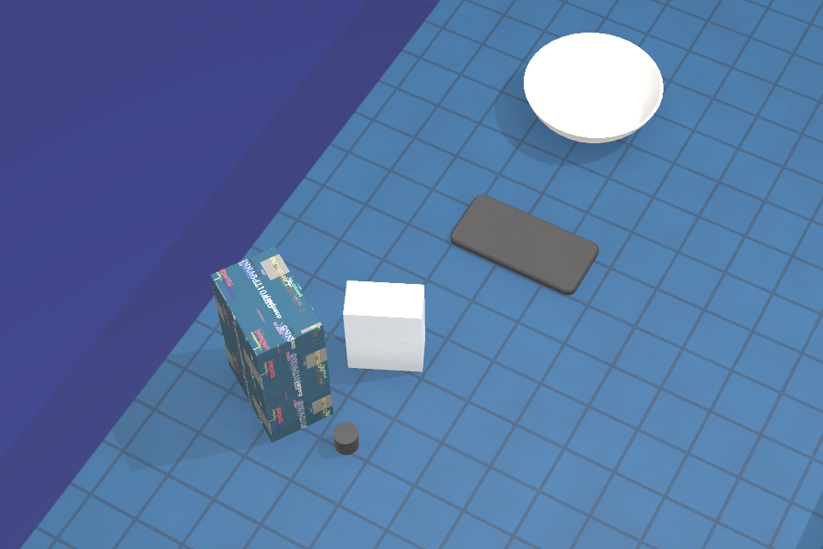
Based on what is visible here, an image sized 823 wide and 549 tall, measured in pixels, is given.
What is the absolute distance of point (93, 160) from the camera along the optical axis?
2470mm

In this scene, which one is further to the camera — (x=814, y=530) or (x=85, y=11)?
(x=85, y=11)

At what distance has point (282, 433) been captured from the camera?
147.4 cm

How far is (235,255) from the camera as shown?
7.754ft

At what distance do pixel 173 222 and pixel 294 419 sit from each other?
39.04 inches

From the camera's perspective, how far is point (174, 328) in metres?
2.29

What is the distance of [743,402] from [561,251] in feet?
0.78

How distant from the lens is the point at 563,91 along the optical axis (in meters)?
1.71

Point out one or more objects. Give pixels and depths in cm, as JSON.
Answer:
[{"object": "box", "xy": [384, 325], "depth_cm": 145.5}, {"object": "cap", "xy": [345, 437], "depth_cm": 145.5}]

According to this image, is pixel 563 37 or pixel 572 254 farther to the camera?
pixel 563 37

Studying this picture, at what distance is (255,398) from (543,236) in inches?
13.73

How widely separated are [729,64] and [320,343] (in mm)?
628

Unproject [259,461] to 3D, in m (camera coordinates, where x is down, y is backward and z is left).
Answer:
(0.174, -1.467, 0.142)

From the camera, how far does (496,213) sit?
161.5 cm

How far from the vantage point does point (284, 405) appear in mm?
1436

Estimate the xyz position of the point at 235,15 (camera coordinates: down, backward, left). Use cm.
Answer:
(-43.4, -264.2, 29.6)

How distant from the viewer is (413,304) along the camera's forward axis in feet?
4.75
